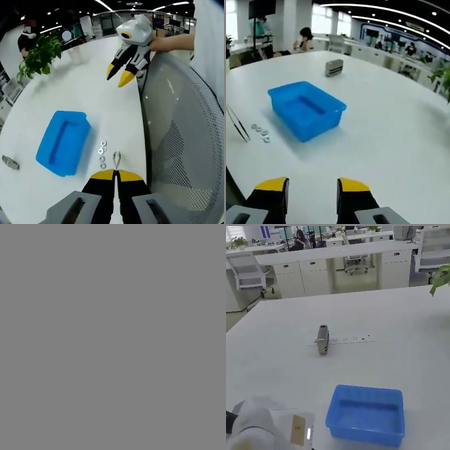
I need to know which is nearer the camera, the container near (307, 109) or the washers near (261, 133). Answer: The washers.
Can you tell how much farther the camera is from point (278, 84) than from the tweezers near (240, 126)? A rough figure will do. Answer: Approximately 0.21 m.
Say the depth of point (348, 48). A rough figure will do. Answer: Approximately 2.83 m.
